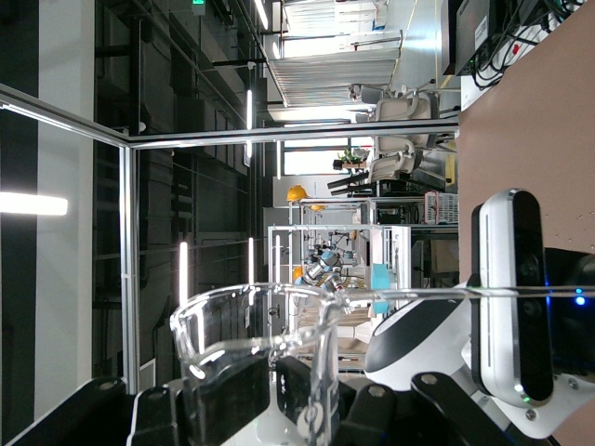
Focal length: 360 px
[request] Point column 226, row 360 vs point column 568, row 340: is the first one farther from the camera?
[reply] No
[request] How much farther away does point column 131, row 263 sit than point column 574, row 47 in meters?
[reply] Looks like 0.727 meters.
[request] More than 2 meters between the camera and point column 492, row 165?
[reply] No
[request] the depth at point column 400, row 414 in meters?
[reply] Roughly 0.098 meters.
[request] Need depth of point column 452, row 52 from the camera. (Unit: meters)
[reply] Depth: 1.067 meters.
